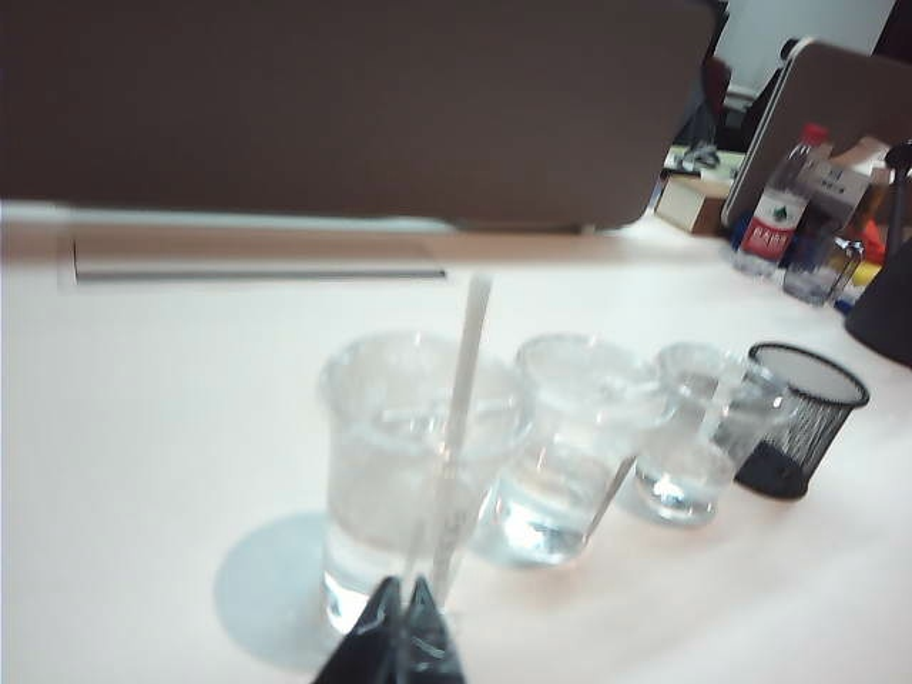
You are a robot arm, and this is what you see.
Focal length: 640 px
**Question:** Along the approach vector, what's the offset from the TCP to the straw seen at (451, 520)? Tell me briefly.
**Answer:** About 15 cm, forward only.

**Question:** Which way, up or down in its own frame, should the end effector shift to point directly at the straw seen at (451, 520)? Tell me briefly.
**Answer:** It's down in the gripper's frame.

